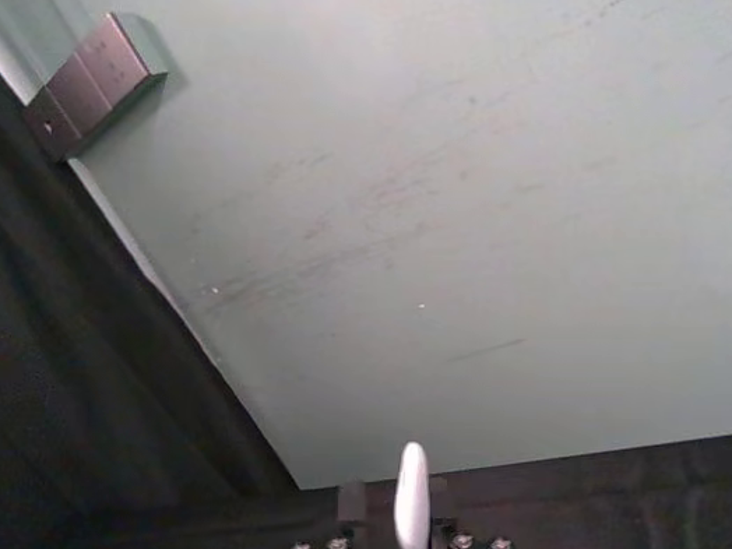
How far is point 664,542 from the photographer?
306 mm

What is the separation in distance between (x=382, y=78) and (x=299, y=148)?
0.15 m

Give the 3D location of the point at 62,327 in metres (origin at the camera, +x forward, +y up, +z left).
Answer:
(0.862, -0.085, 0.485)

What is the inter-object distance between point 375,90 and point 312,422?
565 mm

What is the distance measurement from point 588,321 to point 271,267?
0.45m

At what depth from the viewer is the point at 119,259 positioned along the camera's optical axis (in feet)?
2.93

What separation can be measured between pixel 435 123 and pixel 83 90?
50.4 centimetres

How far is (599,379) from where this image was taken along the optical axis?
708 mm

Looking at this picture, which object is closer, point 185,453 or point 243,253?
point 243,253

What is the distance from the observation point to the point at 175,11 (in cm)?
71.5

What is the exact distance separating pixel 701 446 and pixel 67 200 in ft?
2.93

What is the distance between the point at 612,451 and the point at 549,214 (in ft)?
1.09

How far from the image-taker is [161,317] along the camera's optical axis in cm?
91.5

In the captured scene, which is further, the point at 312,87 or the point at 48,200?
the point at 48,200

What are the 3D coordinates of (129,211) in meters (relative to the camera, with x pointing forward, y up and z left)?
(0.904, 0.104, 0.391)

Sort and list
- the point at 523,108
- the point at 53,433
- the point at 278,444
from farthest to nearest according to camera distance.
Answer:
the point at 278,444
the point at 53,433
the point at 523,108

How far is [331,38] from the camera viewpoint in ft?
2.15

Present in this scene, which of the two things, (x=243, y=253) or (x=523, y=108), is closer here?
(x=523, y=108)

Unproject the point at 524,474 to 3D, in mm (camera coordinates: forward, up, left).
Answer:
(402, -148, -117)

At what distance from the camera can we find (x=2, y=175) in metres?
0.83

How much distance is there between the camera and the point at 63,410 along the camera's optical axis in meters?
0.85

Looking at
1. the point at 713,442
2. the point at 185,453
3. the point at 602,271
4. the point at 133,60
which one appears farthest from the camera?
the point at 185,453

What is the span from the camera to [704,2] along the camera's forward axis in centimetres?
51.1
